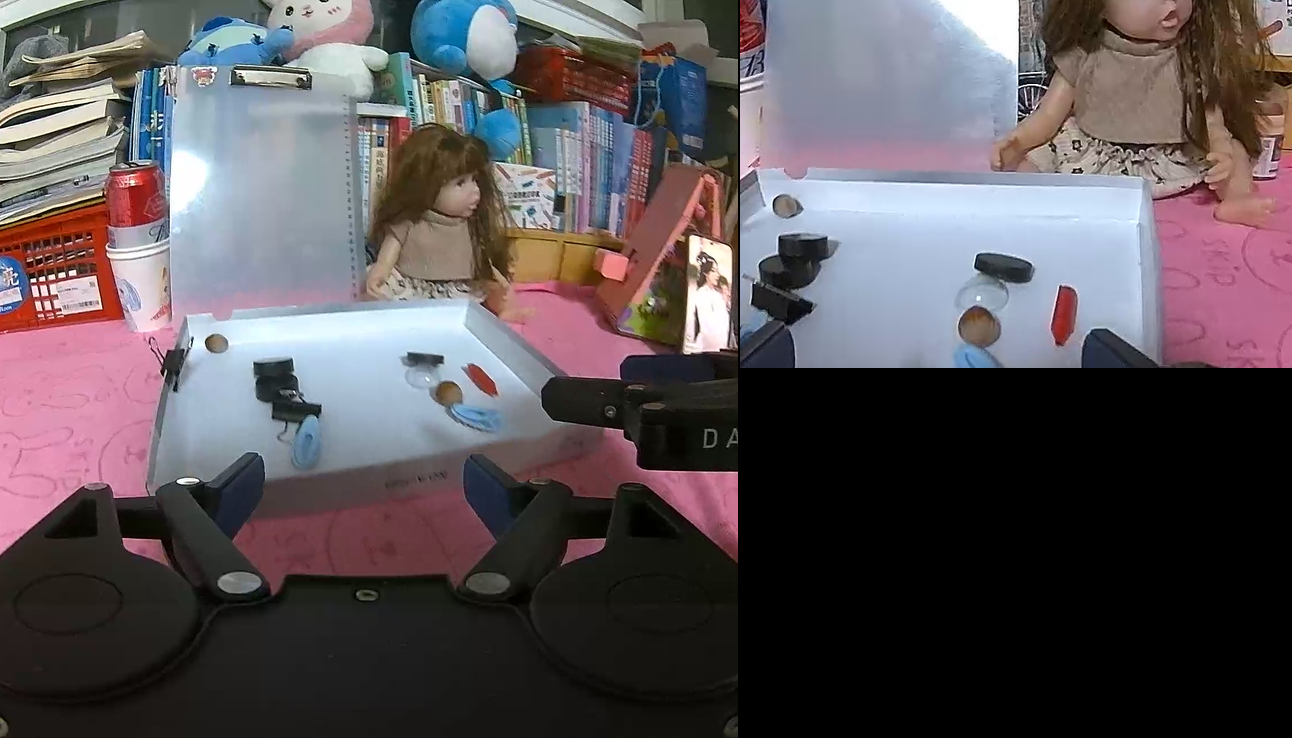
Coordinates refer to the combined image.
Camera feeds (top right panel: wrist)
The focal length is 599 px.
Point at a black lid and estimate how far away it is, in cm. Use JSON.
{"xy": [1004, 266], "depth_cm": 34.1}
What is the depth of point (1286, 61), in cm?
44.6
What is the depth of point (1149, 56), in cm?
41.6
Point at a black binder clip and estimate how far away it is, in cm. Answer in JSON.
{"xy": [781, 301], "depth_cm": 33.1}
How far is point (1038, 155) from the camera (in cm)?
46.7
